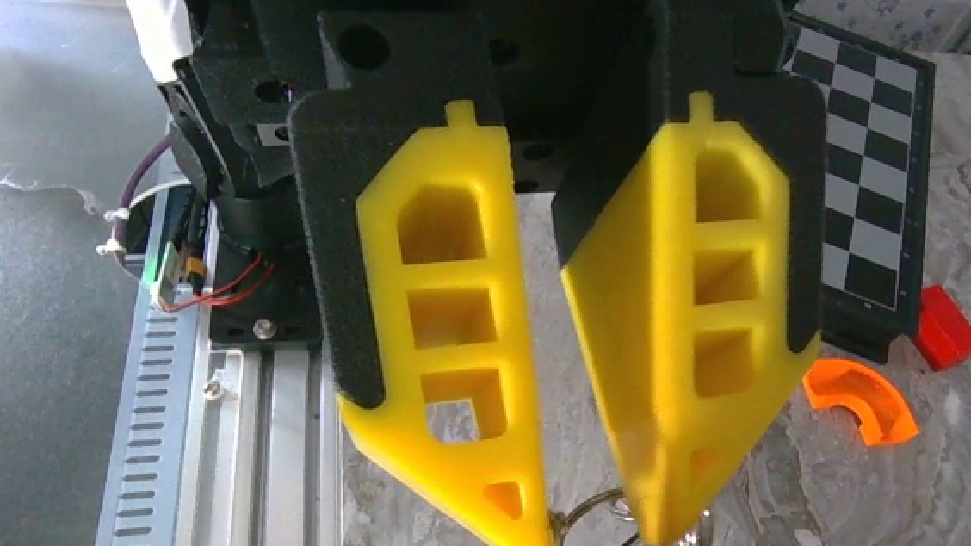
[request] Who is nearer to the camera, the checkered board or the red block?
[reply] the red block
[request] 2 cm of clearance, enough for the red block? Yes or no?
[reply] no
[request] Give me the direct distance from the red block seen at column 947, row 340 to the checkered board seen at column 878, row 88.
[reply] 27.3 cm
